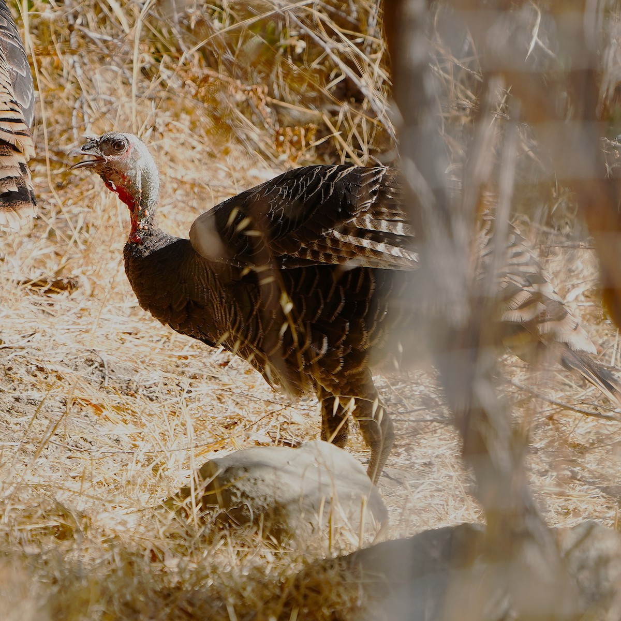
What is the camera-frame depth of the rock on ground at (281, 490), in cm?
1041.7
